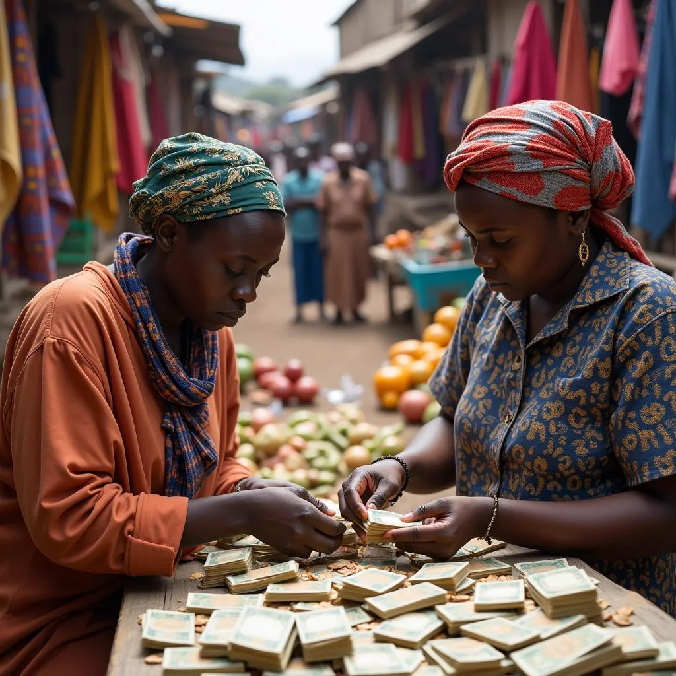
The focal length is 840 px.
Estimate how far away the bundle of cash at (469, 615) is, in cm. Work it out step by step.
Opposite edges: (448, 632), (516, 613)
Real size ≈ 14.7 cm
Size in the image = √((516 − 448)² + (632 − 613)²) = 71 px
Distance = focal length × real size / size in the image = 840 × 14.7 / 71 = 173.9 cm
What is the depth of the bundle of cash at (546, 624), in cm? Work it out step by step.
Opposite edges: (515, 621), (587, 620)
Real size ≈ 14.5 cm
Size in the image = √((587 − 515)² + (621 − 620)²) = 72 px
Distance = focal length × real size / size in the image = 840 × 14.5 / 72 = 169.2 cm
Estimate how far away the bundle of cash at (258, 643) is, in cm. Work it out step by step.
Opposite edges: (228, 639), (296, 638)
Real size ≈ 13.0 cm
Size in the image = √((296 − 228)² + (639 − 638)²) = 68 px
Distance = focal length × real size / size in the image = 840 × 13.0 / 68 = 160.6 cm
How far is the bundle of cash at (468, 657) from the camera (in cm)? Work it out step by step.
Opposite edges: (431, 643), (505, 659)
Real size ≈ 14.2 cm
Size in the image = √((505 − 431)² + (659 − 643)²) = 76 px
Distance = focal length × real size / size in the image = 840 × 14.2 / 76 = 156.9 cm
